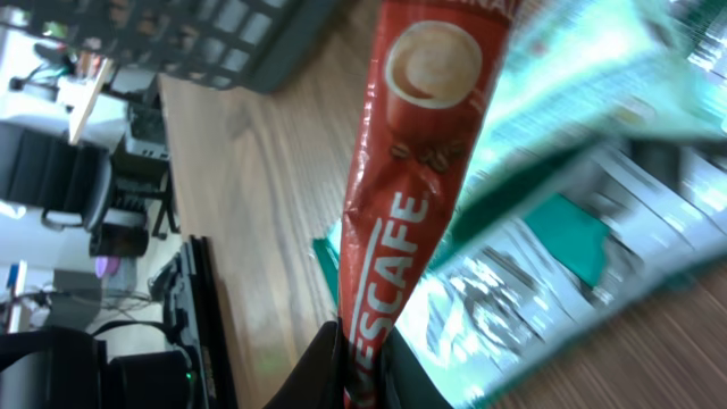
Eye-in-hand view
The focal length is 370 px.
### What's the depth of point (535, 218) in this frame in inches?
6.6 in

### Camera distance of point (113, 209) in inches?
105.3 in

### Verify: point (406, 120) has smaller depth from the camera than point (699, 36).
yes

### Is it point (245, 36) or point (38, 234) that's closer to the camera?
point (245, 36)

